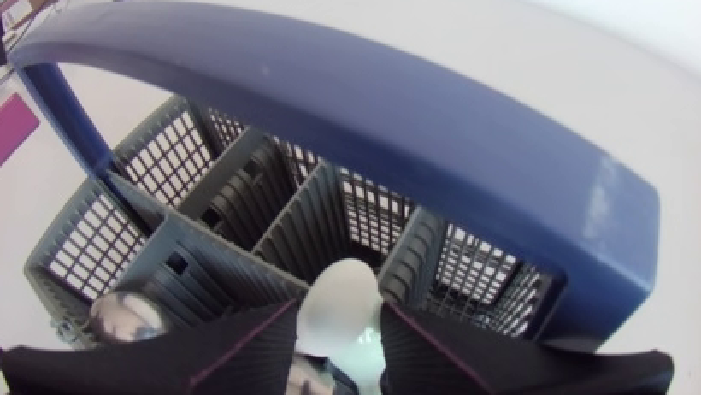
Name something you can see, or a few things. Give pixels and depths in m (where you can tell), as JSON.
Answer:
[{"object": "glossy blue handle", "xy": [377, 108]}, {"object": "shiny metal spoon", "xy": [127, 317], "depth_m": 0.146}, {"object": "white spoon", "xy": [344, 327]}]

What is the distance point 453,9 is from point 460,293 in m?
0.409

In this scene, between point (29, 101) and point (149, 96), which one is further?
point (29, 101)

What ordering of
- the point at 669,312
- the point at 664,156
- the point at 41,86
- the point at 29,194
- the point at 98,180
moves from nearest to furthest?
1. the point at 41,86
2. the point at 98,180
3. the point at 669,312
4. the point at 664,156
5. the point at 29,194

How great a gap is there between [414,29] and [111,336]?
1.471ft

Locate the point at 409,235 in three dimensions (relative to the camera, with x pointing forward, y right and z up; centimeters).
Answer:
(16.4, 2.5, -1.6)

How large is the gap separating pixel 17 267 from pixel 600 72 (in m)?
0.690

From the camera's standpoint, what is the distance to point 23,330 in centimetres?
25.0

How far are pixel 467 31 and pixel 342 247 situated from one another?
34.1 centimetres

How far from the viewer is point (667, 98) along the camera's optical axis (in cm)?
34.7

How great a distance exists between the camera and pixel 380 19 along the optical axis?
471 mm

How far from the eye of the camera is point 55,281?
165mm

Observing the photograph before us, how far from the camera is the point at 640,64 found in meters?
0.388

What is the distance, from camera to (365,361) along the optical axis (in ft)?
0.388

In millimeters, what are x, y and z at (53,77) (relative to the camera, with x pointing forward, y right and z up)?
(130, -131, 55)

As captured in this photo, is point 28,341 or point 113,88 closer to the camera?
point 28,341

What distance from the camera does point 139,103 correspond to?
0.424 metres

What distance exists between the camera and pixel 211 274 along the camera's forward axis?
0.669 feet
